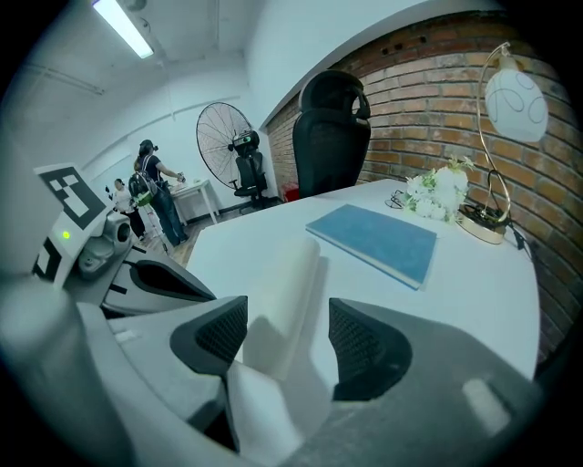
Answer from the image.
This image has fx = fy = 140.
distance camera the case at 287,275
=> about 13.1 cm
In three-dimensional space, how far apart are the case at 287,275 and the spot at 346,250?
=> about 11.6 cm
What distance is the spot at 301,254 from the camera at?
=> about 14.5 cm
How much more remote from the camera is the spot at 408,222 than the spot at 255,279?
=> about 5.6 cm
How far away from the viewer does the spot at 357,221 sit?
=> about 26.0 cm
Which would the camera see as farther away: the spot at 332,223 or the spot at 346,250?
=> the spot at 332,223
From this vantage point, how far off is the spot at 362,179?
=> about 75.5 cm
